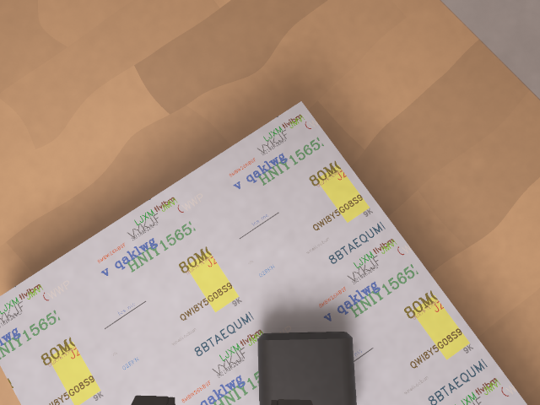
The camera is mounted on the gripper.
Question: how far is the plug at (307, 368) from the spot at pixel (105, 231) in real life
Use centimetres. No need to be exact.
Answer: 10

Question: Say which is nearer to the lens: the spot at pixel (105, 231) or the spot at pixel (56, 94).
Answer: spot at pixel (105, 231)

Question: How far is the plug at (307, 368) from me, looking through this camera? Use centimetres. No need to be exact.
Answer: 18

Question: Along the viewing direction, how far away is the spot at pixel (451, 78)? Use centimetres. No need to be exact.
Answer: 25

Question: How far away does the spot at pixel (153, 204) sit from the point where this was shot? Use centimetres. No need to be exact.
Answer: 21

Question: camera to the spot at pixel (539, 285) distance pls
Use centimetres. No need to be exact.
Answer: 23

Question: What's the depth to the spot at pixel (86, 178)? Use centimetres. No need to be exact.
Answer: 24

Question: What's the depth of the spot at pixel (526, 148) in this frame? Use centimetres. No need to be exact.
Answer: 25

